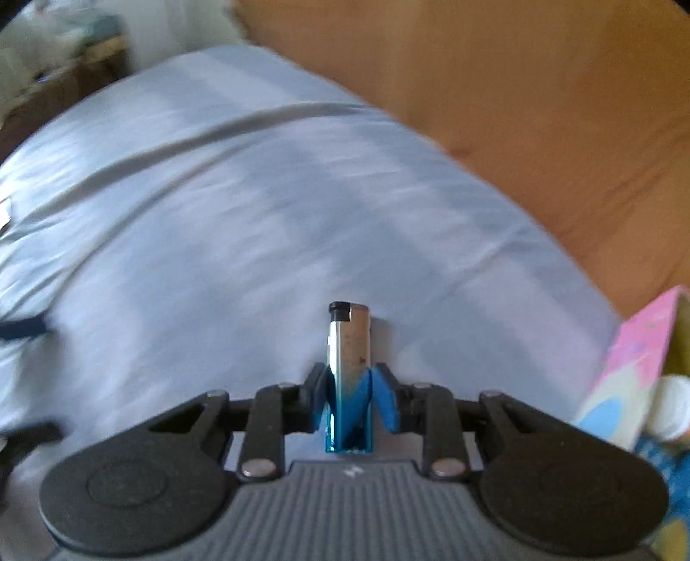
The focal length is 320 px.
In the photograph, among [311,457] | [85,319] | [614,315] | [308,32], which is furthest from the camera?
[308,32]

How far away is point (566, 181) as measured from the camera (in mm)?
215

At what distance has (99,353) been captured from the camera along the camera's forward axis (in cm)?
15.3

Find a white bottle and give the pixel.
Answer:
(673,406)

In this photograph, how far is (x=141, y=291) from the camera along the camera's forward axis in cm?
17.6

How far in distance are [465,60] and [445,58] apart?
0.021 metres

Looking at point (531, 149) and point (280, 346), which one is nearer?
point (280, 346)

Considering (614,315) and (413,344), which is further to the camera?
(614,315)

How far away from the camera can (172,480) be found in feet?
0.149

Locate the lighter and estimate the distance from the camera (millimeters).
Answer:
(349, 380), 133 millimeters

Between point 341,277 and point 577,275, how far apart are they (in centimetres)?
20.5

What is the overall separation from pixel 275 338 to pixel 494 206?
0.209 m

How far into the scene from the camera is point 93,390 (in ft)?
0.467

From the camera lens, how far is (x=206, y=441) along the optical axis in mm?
64

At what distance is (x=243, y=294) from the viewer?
0.183m

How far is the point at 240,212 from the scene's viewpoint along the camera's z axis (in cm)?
21.1

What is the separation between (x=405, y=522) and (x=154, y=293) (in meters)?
0.194

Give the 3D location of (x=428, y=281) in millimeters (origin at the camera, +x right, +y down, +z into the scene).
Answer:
(49, -10, 202)

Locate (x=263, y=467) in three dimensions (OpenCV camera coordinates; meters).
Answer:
(-0.018, 0.034, 0.056)
